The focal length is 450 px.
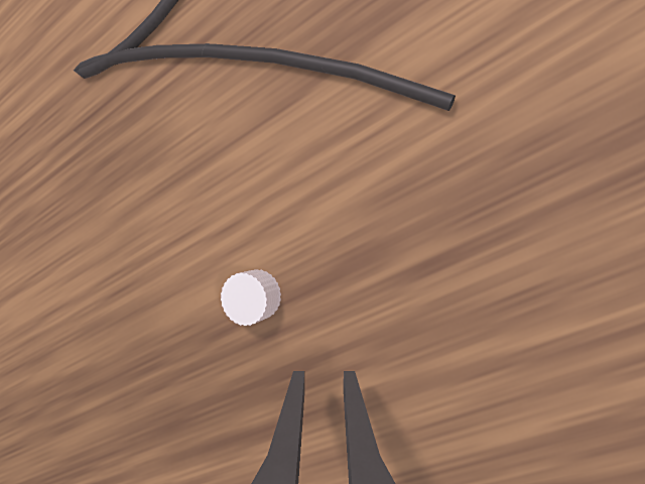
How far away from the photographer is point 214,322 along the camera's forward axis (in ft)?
0.656

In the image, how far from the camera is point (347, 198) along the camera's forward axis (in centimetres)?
17.4

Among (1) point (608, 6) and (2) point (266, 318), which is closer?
(1) point (608, 6)

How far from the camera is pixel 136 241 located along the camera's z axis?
0.214 meters

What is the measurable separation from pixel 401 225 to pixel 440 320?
3.8cm

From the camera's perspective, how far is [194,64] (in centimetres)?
19.7

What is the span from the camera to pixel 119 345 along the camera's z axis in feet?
0.727

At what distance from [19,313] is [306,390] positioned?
17.5 cm

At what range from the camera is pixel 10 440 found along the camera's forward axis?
25.7cm

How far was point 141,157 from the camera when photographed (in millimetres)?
210

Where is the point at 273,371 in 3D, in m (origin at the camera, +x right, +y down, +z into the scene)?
(-0.021, 0.055, 0.190)

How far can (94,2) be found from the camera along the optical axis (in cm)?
21.6

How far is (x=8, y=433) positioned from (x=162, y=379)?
0.122 metres

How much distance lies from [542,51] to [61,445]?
29.0 centimetres

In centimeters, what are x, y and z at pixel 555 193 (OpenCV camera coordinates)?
(7.7, -1.6, 14.7)

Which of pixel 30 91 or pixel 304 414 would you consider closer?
pixel 304 414

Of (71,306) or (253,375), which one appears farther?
(71,306)
